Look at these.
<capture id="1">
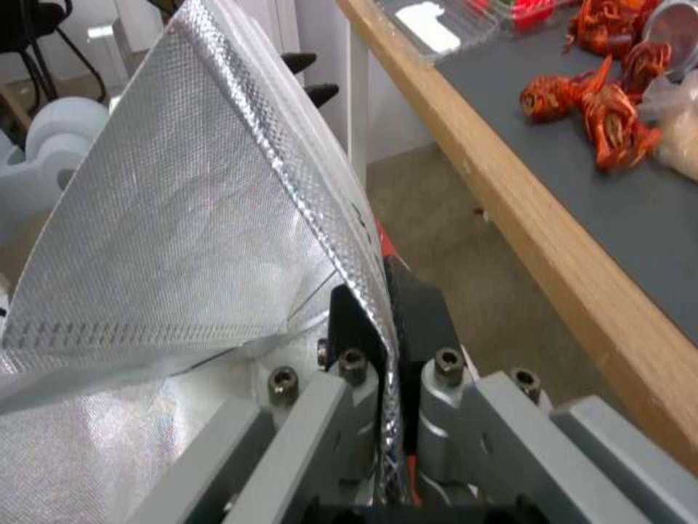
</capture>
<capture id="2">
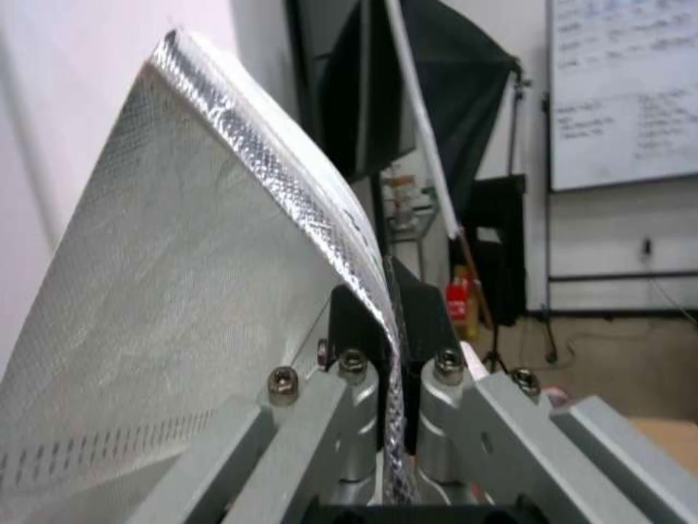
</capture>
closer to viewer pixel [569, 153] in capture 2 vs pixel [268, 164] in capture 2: pixel [268, 164] in capture 2
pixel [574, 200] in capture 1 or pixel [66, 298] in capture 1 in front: pixel [66, 298] in capture 1
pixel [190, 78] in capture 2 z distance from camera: 90 millimetres
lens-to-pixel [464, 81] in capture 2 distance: 1250 millimetres
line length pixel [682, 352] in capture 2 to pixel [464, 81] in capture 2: 1997 millimetres
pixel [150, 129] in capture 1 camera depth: 113 millimetres
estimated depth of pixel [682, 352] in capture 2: 2097 millimetres
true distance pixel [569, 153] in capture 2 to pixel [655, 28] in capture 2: 601 millimetres
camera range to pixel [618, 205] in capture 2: 2366 millimetres
